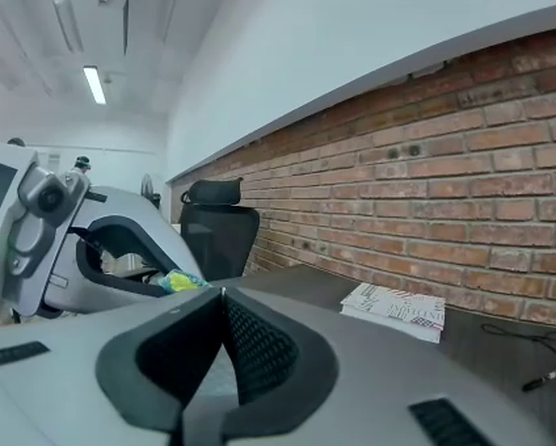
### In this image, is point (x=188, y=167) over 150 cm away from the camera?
yes

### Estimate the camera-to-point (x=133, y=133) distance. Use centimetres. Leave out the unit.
308.1

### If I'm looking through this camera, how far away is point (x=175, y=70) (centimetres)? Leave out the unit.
218.9

